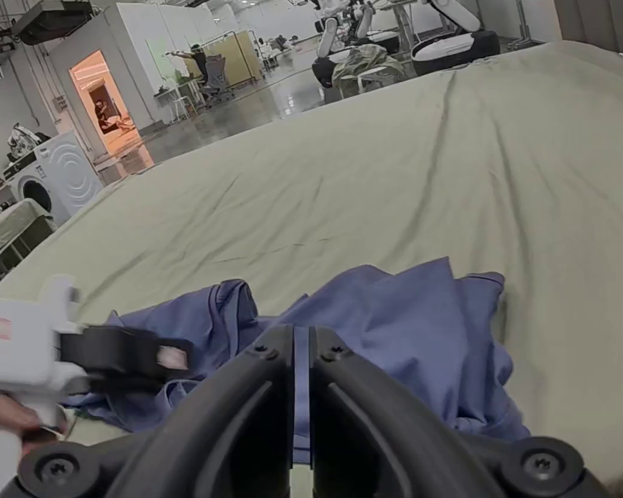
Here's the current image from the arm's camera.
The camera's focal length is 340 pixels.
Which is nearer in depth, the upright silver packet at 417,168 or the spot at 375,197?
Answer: no upright silver packet visible
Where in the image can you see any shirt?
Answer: 406,325
